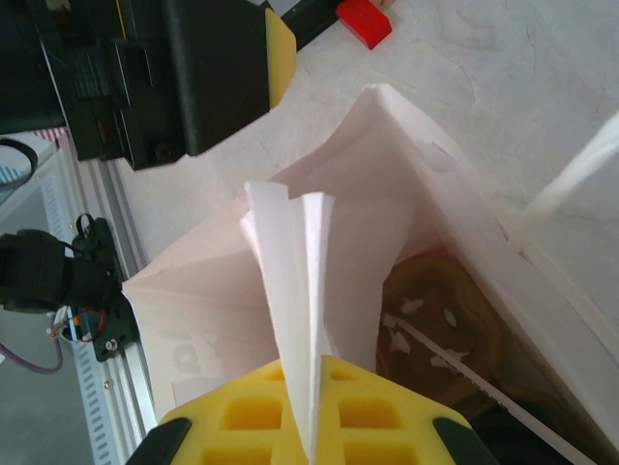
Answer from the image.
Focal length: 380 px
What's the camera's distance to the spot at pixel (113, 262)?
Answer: Roughly 51.8 centimetres.
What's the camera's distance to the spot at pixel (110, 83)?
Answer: Roughly 13.4 centimetres.
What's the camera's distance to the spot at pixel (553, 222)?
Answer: Roughly 31.3 centimetres.
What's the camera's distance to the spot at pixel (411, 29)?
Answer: Roughly 41.1 centimetres.
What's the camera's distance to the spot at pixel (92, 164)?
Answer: Roughly 60.4 centimetres.
